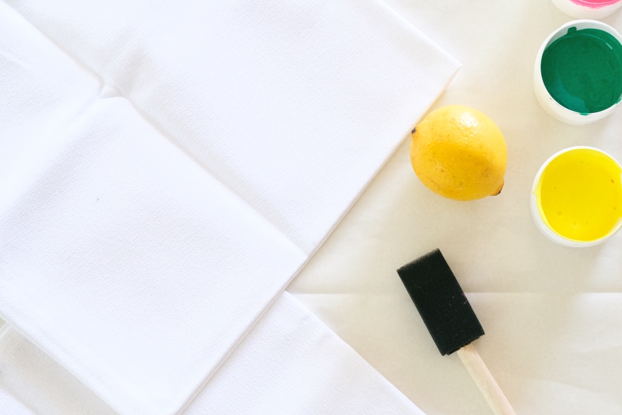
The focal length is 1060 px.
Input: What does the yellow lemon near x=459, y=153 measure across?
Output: Roughly 0.056 m
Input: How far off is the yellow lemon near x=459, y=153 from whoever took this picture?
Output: Roughly 0.555 m
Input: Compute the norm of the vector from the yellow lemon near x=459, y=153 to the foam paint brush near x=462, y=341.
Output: Roughly 0.105 m
